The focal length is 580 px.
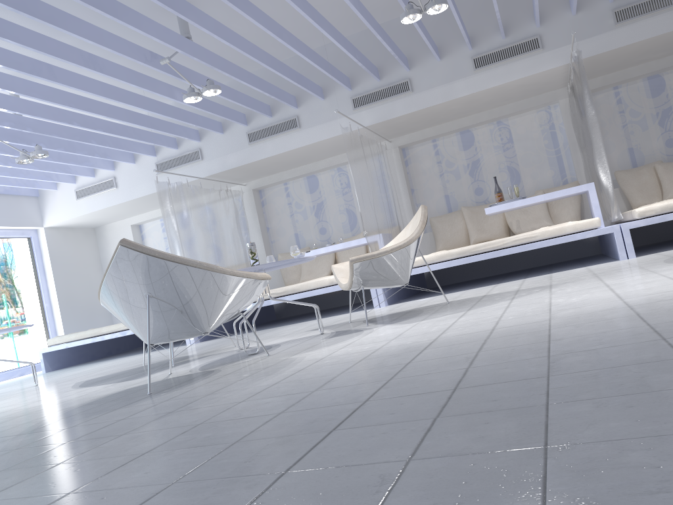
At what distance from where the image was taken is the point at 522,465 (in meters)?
0.88

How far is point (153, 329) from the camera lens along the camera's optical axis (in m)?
3.05

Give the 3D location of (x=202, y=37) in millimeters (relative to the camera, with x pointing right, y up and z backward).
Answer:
(-1377, 2209, -5999)

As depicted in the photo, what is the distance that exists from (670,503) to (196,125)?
6685mm

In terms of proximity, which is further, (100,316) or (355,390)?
(100,316)

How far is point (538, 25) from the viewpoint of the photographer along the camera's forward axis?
596 centimetres

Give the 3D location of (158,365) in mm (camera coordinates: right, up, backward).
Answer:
(-1354, -858, -4438)

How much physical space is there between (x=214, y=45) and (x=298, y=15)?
0.97 metres

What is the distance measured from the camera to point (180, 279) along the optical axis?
2885mm

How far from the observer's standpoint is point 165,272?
113 inches

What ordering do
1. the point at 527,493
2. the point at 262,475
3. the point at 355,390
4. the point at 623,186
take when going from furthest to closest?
1. the point at 623,186
2. the point at 355,390
3. the point at 262,475
4. the point at 527,493

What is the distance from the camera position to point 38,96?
16.8 ft

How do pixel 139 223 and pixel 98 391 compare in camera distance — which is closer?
pixel 98 391

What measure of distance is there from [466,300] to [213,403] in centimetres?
259

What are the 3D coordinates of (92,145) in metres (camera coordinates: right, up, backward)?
(-2.98, 1.31, -7.14)

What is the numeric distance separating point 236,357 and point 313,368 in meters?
1.38

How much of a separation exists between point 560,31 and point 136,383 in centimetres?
524

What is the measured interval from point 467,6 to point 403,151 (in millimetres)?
2057

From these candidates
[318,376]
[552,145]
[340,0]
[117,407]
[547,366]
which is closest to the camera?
[547,366]

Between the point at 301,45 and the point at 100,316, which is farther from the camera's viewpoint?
the point at 100,316

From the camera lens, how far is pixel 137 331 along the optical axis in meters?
3.11

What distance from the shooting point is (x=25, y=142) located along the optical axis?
20.3 feet

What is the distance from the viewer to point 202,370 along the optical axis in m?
3.33
